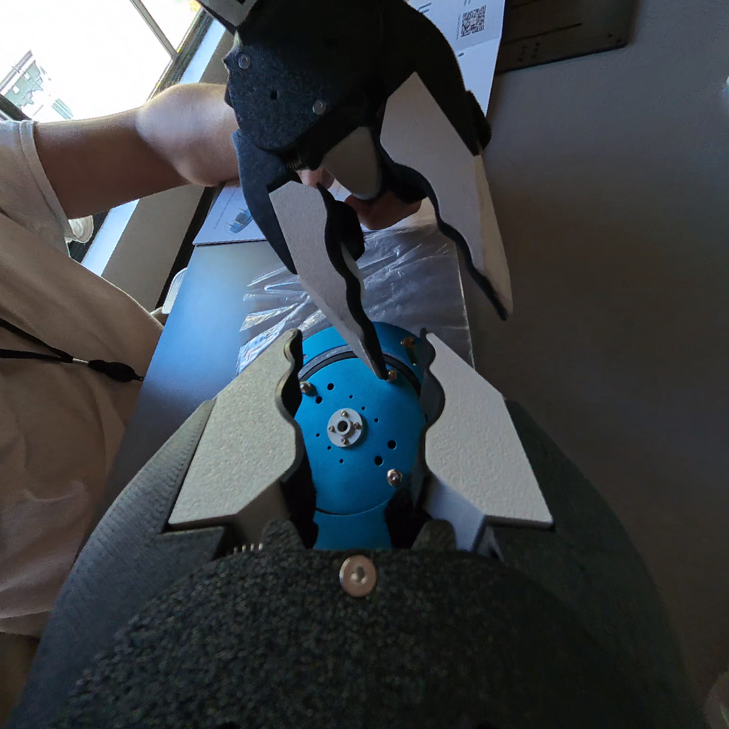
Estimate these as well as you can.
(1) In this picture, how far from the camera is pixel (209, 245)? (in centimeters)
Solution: around 32.7 centimeters
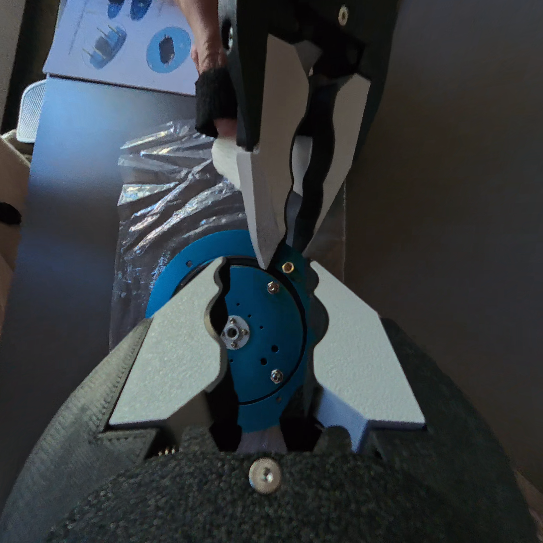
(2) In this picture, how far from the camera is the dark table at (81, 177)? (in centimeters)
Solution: around 23.5 centimeters
